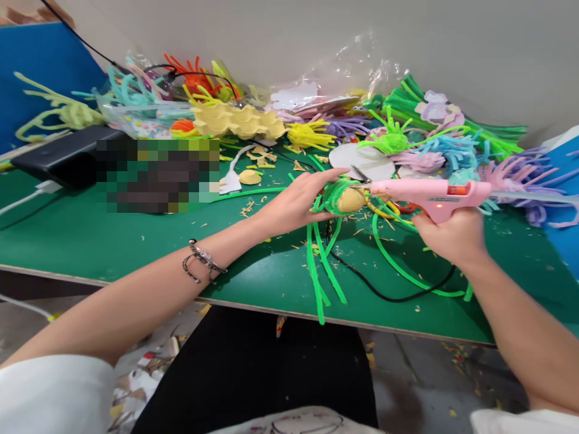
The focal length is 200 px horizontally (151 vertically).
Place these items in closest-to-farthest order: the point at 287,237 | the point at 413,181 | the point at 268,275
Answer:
the point at 413,181, the point at 268,275, the point at 287,237

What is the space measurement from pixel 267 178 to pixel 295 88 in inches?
12.06

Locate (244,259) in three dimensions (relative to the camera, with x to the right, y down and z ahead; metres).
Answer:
(-0.057, 0.073, 0.257)

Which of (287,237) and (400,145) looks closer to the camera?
(287,237)

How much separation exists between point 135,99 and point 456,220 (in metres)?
0.58

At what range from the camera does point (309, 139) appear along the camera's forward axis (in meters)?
0.39

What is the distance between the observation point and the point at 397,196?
0.20m

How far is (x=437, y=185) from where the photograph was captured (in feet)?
0.57

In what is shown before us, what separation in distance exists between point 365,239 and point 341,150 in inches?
10.16

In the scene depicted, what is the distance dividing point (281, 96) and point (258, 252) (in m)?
0.46

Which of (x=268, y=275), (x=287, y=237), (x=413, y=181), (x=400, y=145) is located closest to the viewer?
(x=413, y=181)

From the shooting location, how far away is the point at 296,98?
432 millimetres

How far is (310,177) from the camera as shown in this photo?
21.4cm

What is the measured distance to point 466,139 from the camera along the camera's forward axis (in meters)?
0.33

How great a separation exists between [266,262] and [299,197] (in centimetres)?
12.0

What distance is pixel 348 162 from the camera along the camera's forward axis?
1.271ft

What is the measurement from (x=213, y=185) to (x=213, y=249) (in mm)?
266

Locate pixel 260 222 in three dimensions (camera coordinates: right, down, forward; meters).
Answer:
(-0.032, 0.009, 0.226)

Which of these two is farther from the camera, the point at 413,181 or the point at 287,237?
the point at 287,237

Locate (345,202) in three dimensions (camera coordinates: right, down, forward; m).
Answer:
(0.065, -0.022, 0.224)

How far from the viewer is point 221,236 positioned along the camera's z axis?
0.734 feet

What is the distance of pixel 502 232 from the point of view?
31.9 centimetres

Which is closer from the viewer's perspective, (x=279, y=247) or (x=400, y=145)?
(x=279, y=247)
